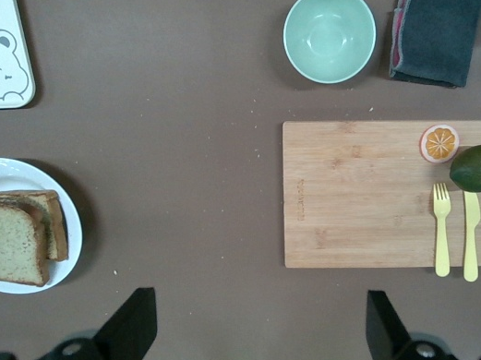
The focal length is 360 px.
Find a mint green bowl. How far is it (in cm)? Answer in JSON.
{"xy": [330, 30], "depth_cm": 49.9}
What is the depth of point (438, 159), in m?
0.534
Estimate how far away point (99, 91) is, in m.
0.538
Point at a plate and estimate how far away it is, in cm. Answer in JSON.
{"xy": [10, 174], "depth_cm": 54.6}
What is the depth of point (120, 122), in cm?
54.8
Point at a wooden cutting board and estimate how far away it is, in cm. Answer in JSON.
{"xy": [358, 180], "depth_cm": 54.9}
